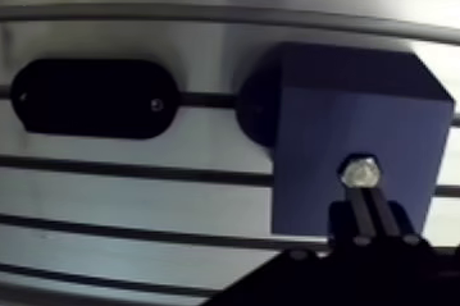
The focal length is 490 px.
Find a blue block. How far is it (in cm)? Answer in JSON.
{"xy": [368, 104], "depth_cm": 20.1}
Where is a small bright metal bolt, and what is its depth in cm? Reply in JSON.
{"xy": [361, 172], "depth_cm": 21.3}
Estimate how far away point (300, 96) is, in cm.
19.9
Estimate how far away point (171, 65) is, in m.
0.265
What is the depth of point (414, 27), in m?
0.258
